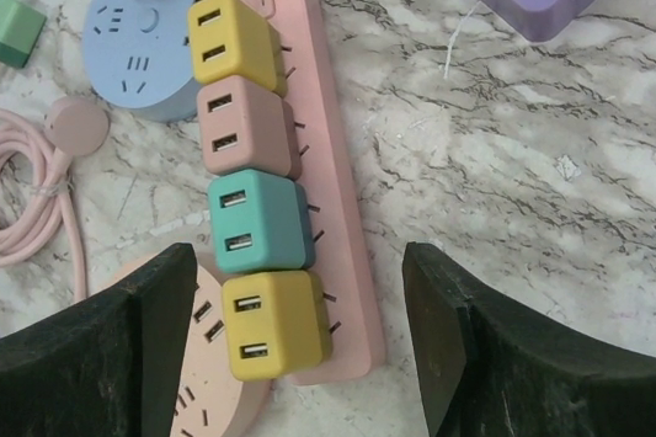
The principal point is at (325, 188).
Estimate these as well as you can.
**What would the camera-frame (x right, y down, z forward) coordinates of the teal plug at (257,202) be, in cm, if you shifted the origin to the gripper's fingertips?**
(-2.0, -1.3, 6.2)

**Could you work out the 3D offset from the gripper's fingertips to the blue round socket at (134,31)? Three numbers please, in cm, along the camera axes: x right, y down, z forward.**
(-10.6, -11.2, 16.7)

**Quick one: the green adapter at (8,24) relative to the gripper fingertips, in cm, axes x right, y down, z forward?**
(-21.9, -13.5, 22.7)

